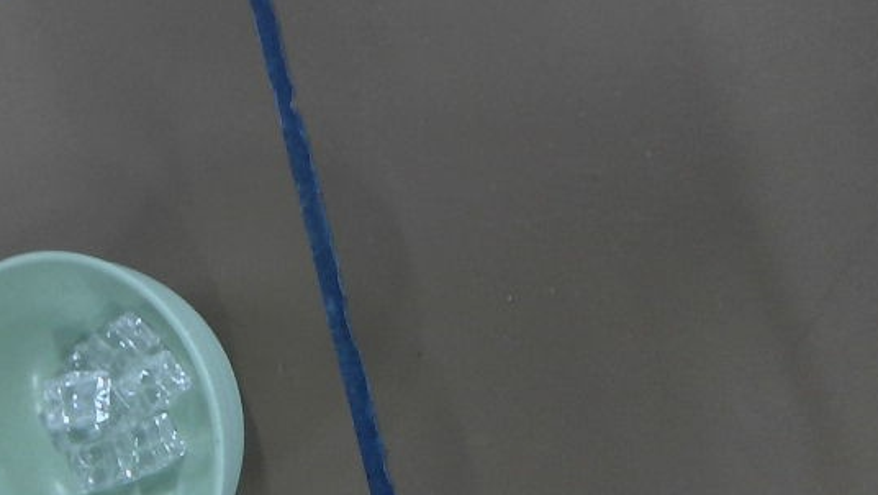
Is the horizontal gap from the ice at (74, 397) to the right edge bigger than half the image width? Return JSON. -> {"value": "yes"}
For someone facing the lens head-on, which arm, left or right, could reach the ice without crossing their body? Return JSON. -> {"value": "right"}
